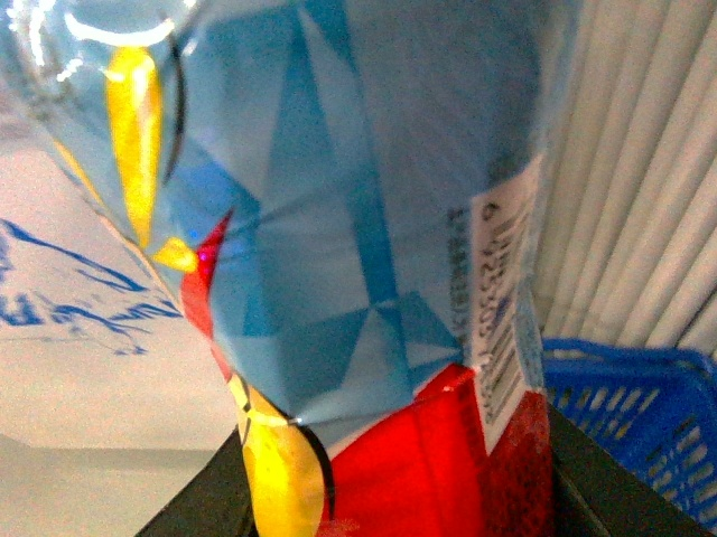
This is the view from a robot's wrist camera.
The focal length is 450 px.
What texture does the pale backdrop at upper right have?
vertical ridges or folds
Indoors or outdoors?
indoors
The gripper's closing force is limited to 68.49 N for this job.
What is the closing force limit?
68.49 N
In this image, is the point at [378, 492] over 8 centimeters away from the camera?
no
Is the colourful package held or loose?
held in the gripper
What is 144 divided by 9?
144 divided by 9 is 16.
